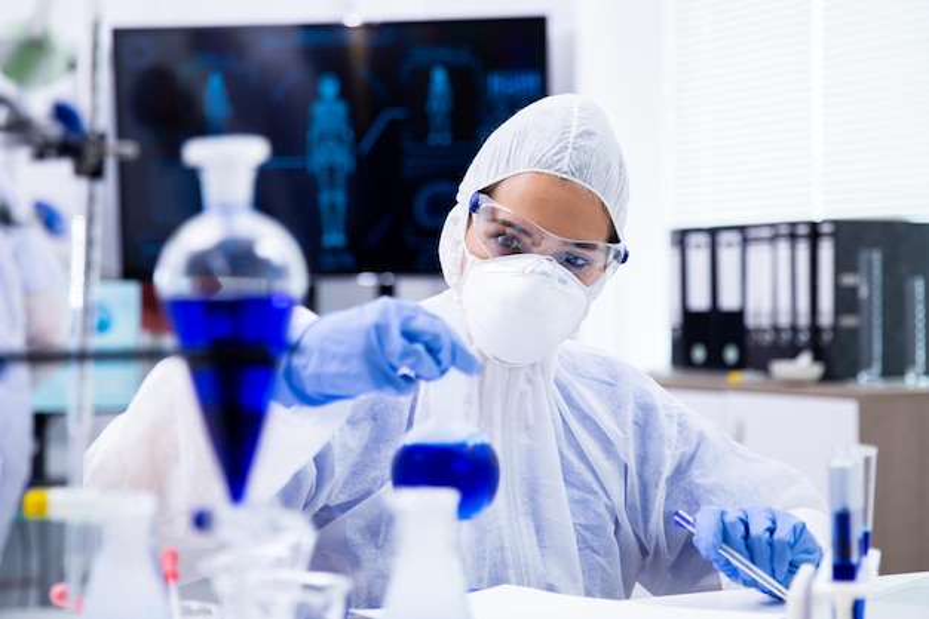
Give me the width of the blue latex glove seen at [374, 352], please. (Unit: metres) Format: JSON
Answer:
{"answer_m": 0.08}
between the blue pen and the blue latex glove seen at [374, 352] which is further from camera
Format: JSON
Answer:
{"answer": "blue pen"}
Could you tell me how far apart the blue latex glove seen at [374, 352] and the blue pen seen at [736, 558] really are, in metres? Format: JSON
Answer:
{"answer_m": 0.52}
